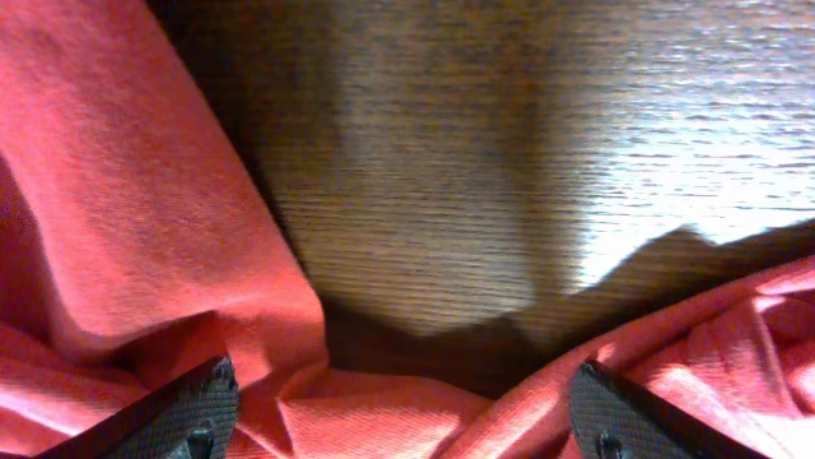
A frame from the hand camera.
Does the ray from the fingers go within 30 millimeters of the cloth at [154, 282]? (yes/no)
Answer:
No
